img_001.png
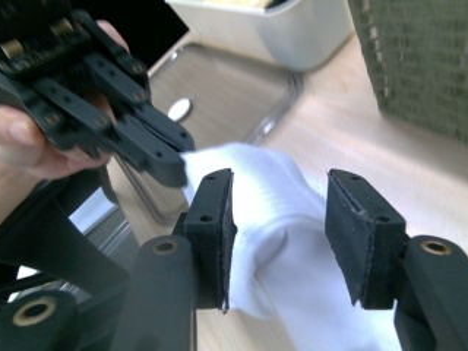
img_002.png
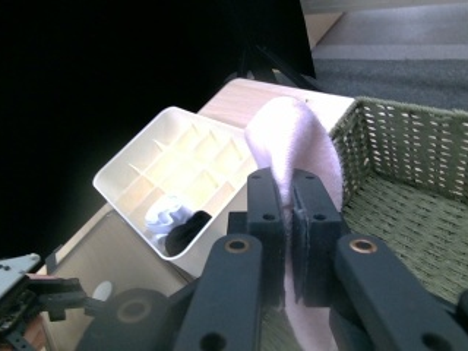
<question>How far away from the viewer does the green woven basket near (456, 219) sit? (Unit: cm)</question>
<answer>31.0 centimeters.</answer>
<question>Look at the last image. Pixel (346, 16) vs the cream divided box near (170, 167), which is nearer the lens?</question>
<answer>The cream divided box near (170, 167).</answer>
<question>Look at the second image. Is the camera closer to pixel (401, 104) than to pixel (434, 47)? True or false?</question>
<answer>True.</answer>
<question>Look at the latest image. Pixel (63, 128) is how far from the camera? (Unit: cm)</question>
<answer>129.2 centimeters.</answer>
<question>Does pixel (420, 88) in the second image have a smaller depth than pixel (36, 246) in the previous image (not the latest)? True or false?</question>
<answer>False.</answer>
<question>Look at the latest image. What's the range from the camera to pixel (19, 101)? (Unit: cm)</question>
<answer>117.0 centimeters.</answer>
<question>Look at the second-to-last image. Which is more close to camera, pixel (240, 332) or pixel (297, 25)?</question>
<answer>Pixel (240, 332).</answer>
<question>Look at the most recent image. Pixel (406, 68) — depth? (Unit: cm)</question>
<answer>142.5 centimeters.</answer>
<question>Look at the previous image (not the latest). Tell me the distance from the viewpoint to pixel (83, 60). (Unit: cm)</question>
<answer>18.4 centimeters.</answer>
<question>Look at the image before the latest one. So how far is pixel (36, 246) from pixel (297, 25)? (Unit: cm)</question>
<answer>43.6 centimeters.</answer>
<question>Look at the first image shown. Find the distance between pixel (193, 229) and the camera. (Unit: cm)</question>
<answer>7.0 centimeters.</answer>
